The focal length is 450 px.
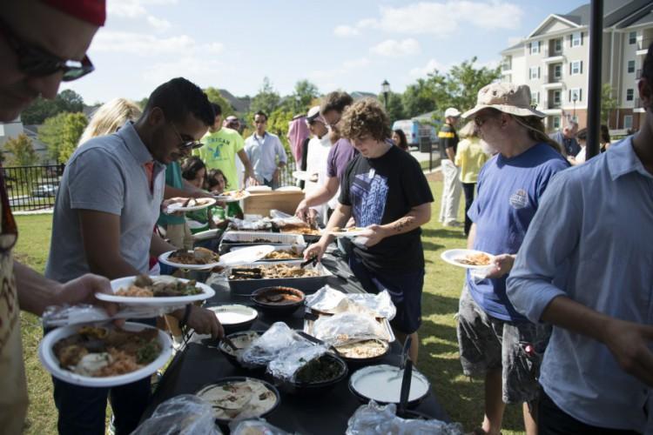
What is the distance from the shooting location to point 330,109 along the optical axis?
445cm

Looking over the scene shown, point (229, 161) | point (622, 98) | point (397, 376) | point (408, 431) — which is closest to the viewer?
point (408, 431)

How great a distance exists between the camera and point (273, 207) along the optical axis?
16.5 ft

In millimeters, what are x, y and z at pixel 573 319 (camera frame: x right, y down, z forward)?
(683, 283, 1238)

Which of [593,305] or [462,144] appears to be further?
[462,144]

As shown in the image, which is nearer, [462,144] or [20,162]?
[462,144]

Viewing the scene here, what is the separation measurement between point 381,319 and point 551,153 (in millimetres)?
1169

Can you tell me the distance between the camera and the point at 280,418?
4.52 ft

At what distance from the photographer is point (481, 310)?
2385 mm

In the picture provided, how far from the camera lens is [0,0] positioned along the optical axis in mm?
735

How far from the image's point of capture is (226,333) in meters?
2.01

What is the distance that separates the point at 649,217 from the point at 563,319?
36cm

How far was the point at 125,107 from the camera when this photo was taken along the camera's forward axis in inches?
114

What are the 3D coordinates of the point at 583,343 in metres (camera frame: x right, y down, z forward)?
(0.76, 0.37, 1.31)

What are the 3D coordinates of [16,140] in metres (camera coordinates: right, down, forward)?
(-12.83, -3.19, 18.55)

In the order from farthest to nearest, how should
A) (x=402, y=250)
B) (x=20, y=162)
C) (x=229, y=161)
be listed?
(x=20, y=162), (x=229, y=161), (x=402, y=250)

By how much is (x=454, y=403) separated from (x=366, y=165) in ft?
5.85

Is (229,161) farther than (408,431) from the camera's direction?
Yes

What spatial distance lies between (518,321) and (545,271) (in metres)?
0.94

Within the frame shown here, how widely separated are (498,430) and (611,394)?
4.81 feet

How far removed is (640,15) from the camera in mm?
2777

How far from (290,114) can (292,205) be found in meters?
11.1

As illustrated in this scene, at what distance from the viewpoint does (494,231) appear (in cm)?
228
